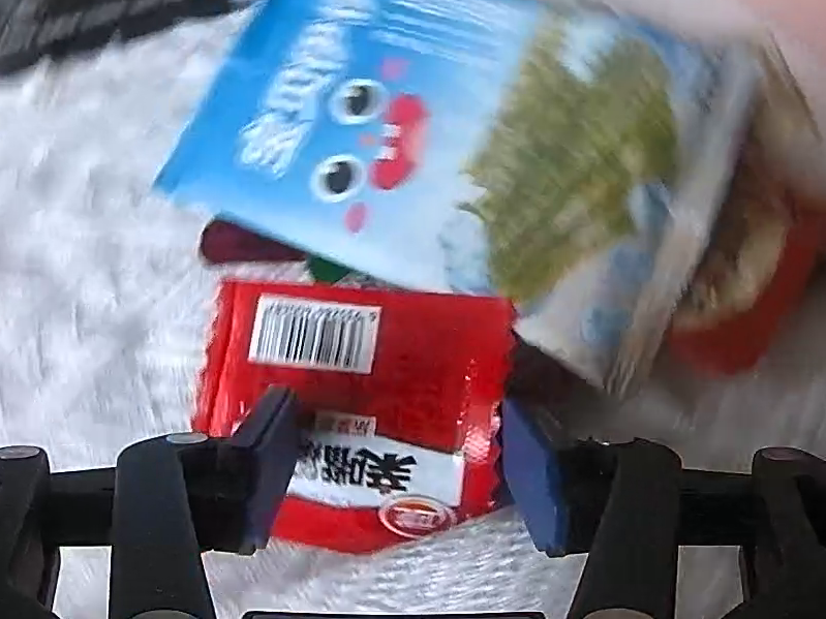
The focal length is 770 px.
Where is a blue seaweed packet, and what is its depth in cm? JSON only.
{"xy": [425, 130], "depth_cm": 18.3}
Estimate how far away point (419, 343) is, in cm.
14.9
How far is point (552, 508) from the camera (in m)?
0.104
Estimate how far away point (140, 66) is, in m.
0.323
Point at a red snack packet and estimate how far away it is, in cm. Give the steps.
Location: (396, 377)
Edges: (340, 550), (360, 289)
Size in the image = √((360 − 340)² + (550 − 289)²) = 262 px
Actual size ≈ 5.3 cm
Distance from the camera = focal length × actual size ÷ size in the image = 770 × 5.3 ÷ 262 = 15.6 cm
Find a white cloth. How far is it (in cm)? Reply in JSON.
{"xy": [57, 317], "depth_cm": 21.2}
